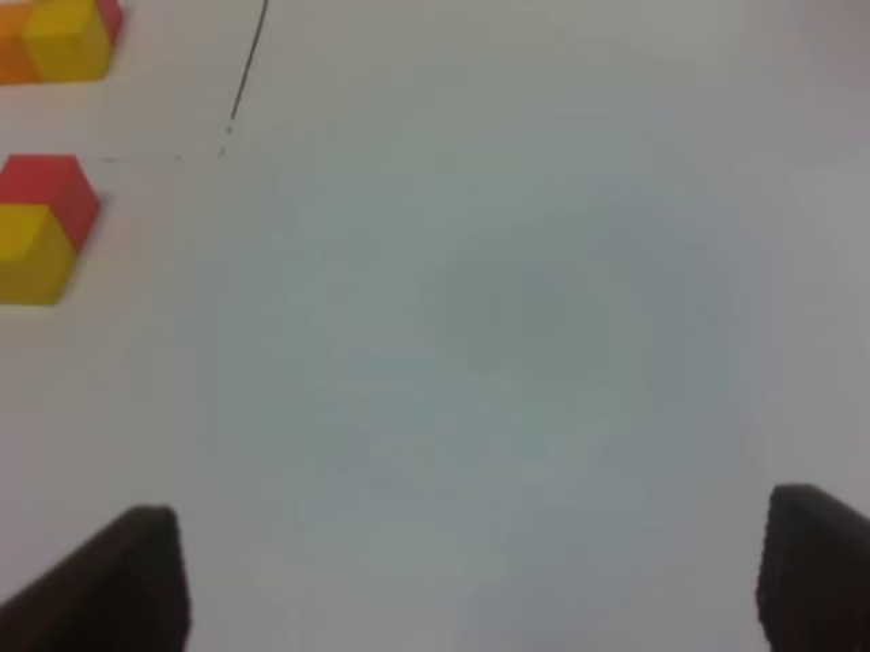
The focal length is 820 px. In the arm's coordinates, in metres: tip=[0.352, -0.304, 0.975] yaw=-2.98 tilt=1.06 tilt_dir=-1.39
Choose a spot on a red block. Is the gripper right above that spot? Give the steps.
Red block: at (48, 192)
Spot straight below the gripper: below the image
Error right in the image ~ -0.226 m
Error up in the image ~ 0.302 m
Image right, in the arm's axes = (cos(yaw), sin(yaw)) = (cos(-2.98), sin(-2.98)) = (-0.987, -0.161)
Image up, in the arm's axes = (-sin(yaw), cos(yaw)) = (0.161, -0.987)
Move = error right * image right + error up * image up = -0.226 * (-0.987, -0.161) + 0.302 * (0.161, -0.987) = (0.272, -0.262) m
New position = tip + move = (0.352, -0.304) + (0.272, -0.262) = (0.624, -0.566) m
Length of the move = sqrt(0.272**2 + (-0.262)**2) = 0.378 m
Lined up (within 0.02 m)? 0.378 >= 0.02, so no
